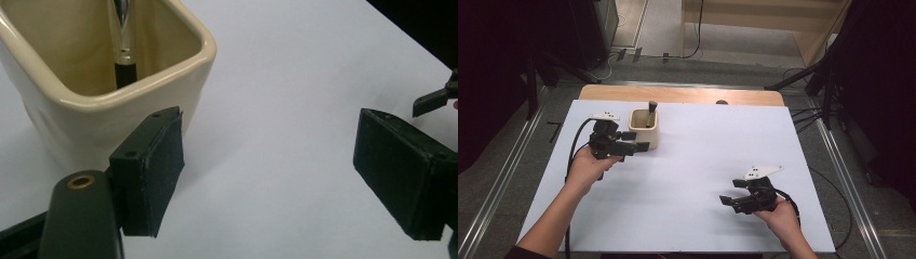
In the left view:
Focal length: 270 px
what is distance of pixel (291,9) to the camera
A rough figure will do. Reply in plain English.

Maybe 40cm.

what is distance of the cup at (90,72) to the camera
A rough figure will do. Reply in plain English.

Maybe 19cm.

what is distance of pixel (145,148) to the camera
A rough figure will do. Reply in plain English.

Maybe 7cm.

